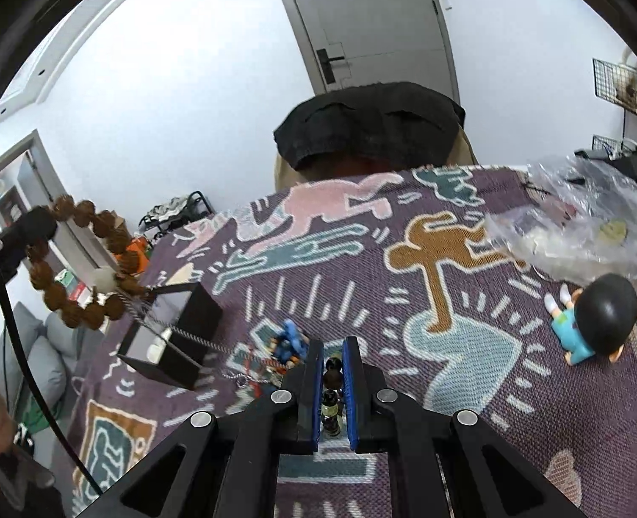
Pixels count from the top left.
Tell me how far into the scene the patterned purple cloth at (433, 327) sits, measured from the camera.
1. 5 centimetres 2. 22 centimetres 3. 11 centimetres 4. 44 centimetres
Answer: 2. 22 centimetres
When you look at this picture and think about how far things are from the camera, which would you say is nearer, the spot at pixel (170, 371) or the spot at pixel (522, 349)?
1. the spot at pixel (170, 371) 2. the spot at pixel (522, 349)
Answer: 2. the spot at pixel (522, 349)
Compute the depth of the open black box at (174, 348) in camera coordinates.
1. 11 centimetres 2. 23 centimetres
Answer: 2. 23 centimetres
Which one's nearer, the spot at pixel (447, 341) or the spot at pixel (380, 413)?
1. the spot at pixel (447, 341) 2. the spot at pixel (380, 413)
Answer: 2. the spot at pixel (380, 413)
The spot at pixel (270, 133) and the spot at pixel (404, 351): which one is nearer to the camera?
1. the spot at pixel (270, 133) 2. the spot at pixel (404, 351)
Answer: 2. the spot at pixel (404, 351)
